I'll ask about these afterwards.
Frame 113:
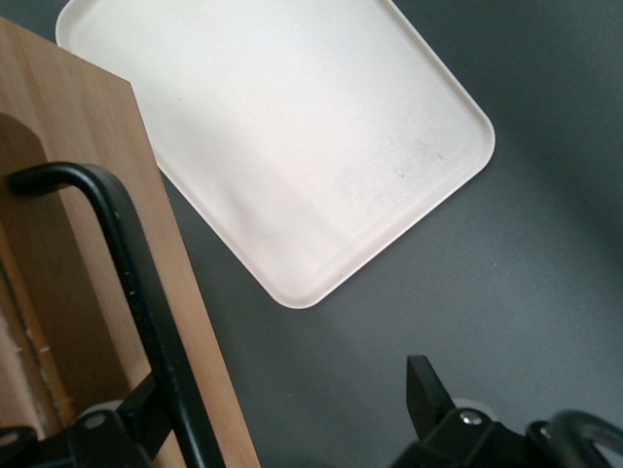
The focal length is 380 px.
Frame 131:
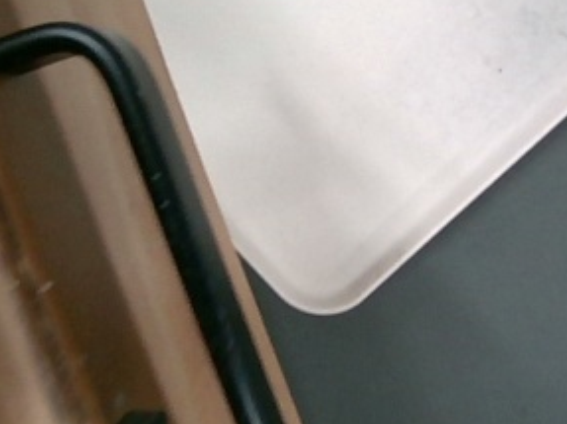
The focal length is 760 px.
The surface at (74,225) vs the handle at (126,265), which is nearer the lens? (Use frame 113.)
the handle at (126,265)

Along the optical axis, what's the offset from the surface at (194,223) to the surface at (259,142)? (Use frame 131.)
roughly 10.6 inches

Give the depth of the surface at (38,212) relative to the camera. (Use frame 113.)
roughly 5.1 inches

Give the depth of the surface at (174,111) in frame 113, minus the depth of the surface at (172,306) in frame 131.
6.2 inches

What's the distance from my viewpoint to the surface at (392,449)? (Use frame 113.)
roughly 16.2 inches

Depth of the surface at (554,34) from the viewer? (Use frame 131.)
roughly 15.3 inches

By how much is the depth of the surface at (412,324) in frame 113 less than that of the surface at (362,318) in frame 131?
2.5 inches

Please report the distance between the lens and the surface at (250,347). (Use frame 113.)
roughly 16.1 inches

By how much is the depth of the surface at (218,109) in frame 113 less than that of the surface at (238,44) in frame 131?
2.6 inches

